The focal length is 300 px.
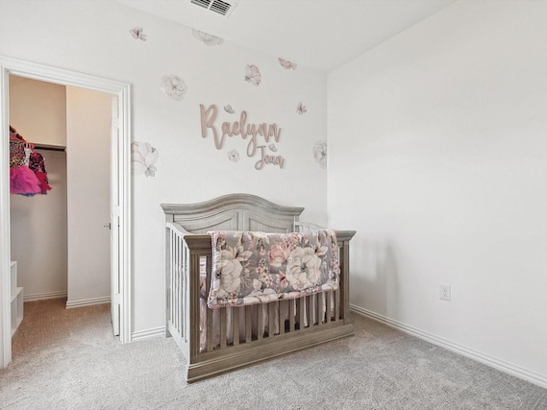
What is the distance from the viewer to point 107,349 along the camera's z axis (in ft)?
6.38

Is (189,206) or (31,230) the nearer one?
(189,206)

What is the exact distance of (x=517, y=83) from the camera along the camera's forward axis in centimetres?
176

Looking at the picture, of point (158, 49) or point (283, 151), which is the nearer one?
point (158, 49)

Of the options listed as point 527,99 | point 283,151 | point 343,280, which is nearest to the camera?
point 527,99

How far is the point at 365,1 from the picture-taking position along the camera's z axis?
207 centimetres

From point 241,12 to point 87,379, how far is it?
256 cm

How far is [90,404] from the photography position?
4.58ft

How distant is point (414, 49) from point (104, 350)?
3.10 metres

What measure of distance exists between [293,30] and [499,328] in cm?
253

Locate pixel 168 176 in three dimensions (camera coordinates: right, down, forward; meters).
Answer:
(-0.81, -0.22, 2.26)

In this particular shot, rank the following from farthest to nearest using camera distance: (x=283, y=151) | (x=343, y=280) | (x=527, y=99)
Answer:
(x=283, y=151), (x=343, y=280), (x=527, y=99)

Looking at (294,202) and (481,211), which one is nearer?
(481,211)

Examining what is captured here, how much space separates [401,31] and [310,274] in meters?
2.04

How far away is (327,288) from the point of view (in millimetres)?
2038

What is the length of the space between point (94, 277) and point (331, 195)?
8.37 ft

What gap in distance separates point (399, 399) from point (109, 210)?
9.78 ft

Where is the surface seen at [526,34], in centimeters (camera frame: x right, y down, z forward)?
(142, -97, 173)

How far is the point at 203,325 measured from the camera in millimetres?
1670

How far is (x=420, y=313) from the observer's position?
2.24m

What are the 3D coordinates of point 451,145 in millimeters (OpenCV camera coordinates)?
(1210, -407, 2067)

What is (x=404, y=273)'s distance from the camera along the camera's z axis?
7.78 ft

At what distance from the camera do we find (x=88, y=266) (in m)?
2.94
